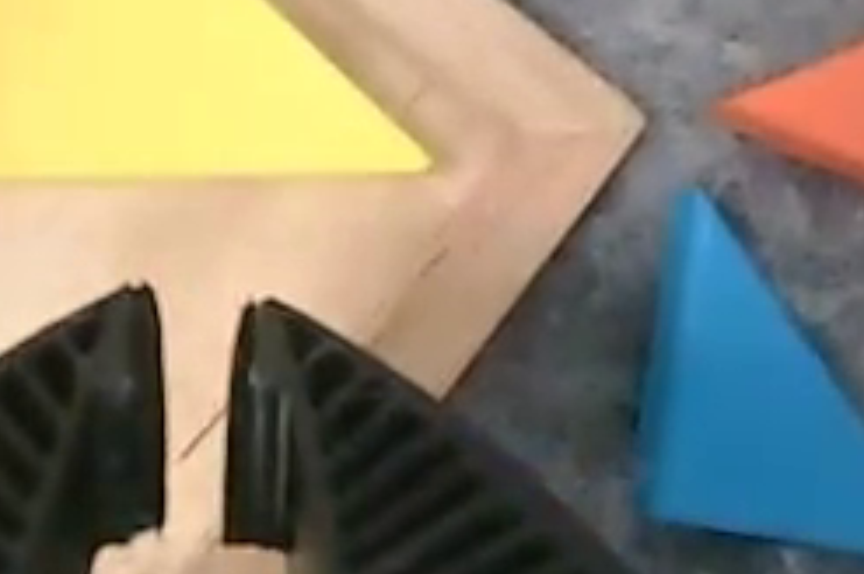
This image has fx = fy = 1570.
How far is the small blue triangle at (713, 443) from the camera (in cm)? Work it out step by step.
Real span ≈ 2.4 cm
Endpoints: (639, 492), (832, 365)
Apparent span = √((832 − 639)² + (492 − 365)²) = 231 px
Distance = focal length × real span / apparent span = 1570 × 2.4 / 231 = 16.3 cm
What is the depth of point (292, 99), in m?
0.164
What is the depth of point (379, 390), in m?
0.118
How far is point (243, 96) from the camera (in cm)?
16.3
